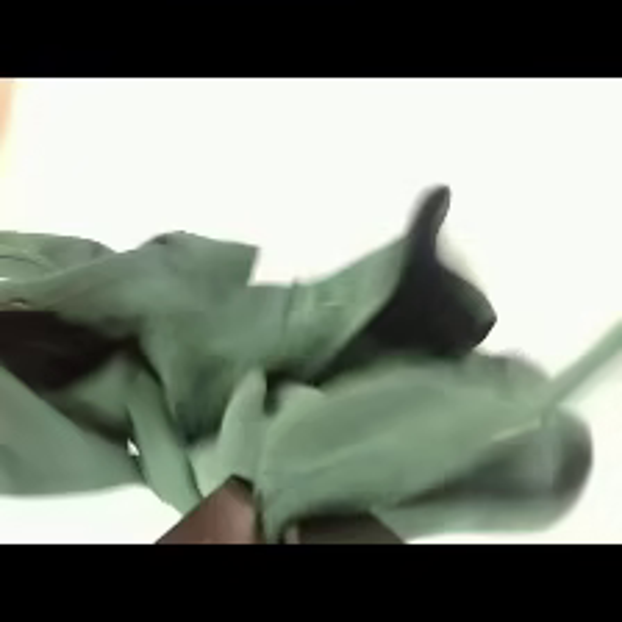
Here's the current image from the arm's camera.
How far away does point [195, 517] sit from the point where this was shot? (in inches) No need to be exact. About 6 inches.
